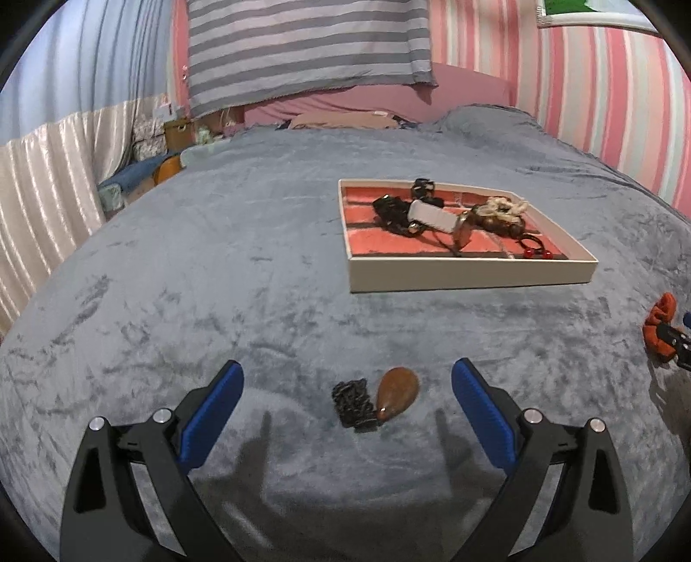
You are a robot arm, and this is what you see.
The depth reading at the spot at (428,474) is 11 cm.
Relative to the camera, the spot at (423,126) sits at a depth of 144 cm.
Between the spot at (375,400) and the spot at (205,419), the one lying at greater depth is the spot at (375,400).
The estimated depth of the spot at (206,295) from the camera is 23 cm.
